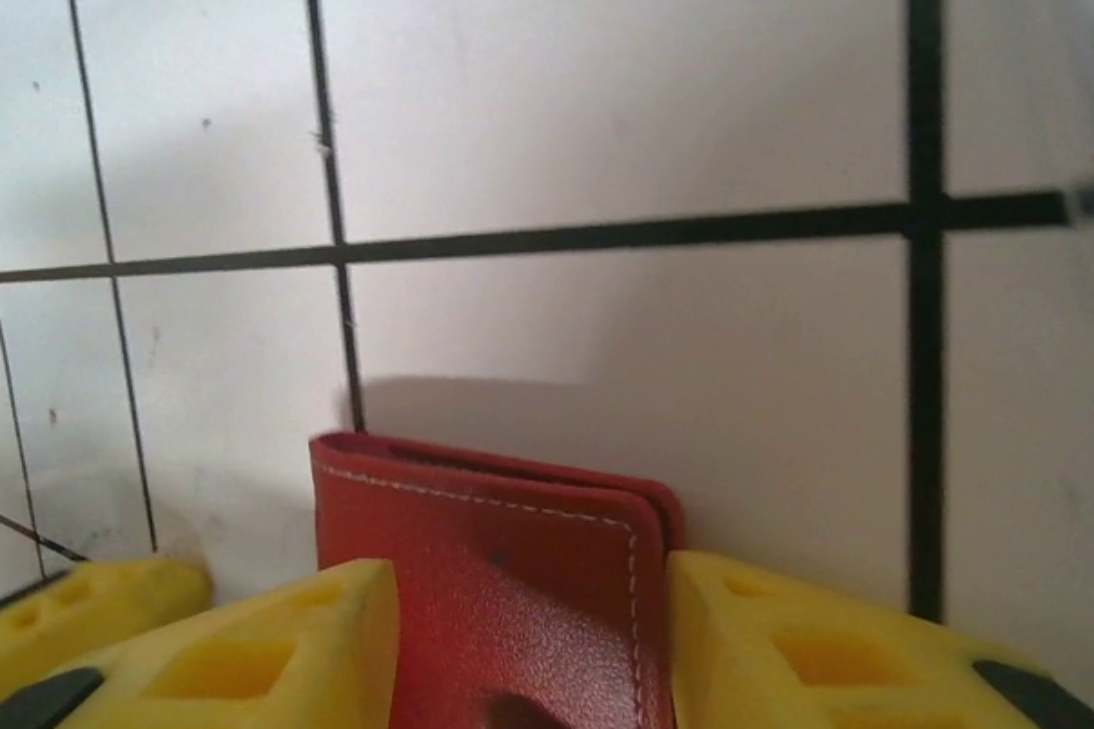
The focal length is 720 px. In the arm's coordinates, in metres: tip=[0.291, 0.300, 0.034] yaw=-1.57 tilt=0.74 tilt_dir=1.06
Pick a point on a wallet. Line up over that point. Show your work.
Wallet: at (532, 564)
Spot straight below the gripper: (559, 573)
Offset right in the picture ~ -0.004 m
Offset up in the picture ~ 0.001 m
Picture right, in the arm's axes = (cos(yaw), sin(yaw)) = (cos(-1.57), sin(-1.57)) = (0.001, -1.000)
Picture up, in the arm's axes = (-sin(yaw), cos(yaw)) = (1.000, 0.001)
Move = offset right * picture right + offset up * picture up = -0.004 * (0.001, -1.000) + 0.001 * (1.000, 0.001) = (0.001, 0.004) m
Target = tip + move = (0.291, 0.300) + (0.001, 0.004) = (0.292, 0.304) m
Distance to move = sqrt(0.001**2 + 0.004**2) = 0.004 m
Lined up before moving (within 0.02 m)? 0.004 < 0.02, so yes
